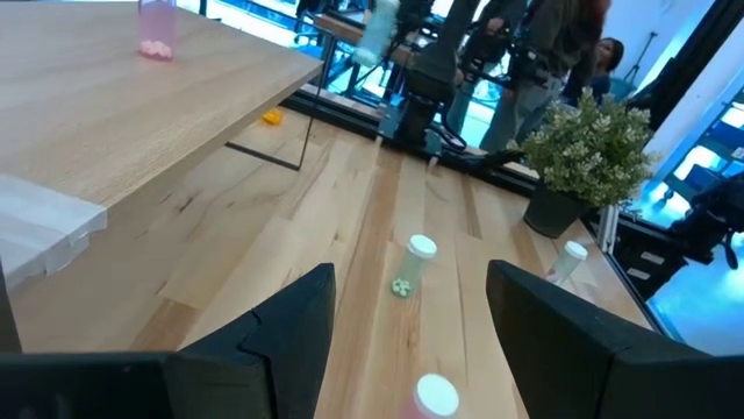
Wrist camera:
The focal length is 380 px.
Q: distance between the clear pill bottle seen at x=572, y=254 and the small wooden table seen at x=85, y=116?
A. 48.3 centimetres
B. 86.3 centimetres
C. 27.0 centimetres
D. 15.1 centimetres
A
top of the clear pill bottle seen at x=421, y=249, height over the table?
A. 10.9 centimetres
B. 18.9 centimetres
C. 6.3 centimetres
C
